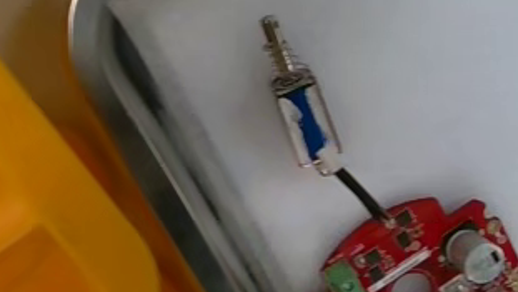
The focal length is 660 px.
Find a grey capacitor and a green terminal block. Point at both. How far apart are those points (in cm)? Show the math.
Grey capacitor: at (477, 259), depth ≈ 24.4 cm
Green terminal block: at (342, 282), depth ≈ 24.5 cm
Gap across the image ≈ 5.1 cm
Depth gap = 24.5 - 24.4 = 0.1 cm
Straight-line distance = √(gap across the image² + depth gap²) = √(5.1² + 0.1²) = 5.1 cm
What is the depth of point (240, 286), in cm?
22.9
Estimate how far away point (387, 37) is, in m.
0.234
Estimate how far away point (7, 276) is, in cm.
21.2
